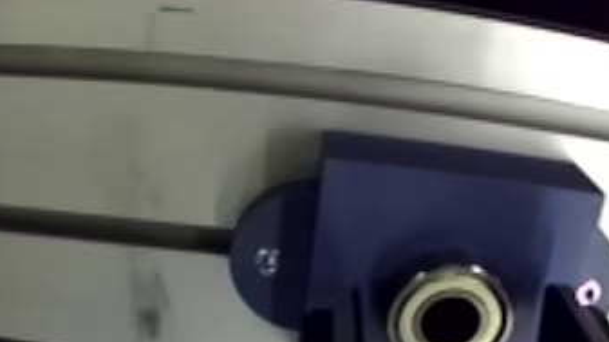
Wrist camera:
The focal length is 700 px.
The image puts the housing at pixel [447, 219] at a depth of 17.4 centimetres.
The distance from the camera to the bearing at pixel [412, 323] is 17.4 centimetres.
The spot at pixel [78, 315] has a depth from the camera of 21.3 centimetres.
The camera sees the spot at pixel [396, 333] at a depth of 17.6 centimetres.
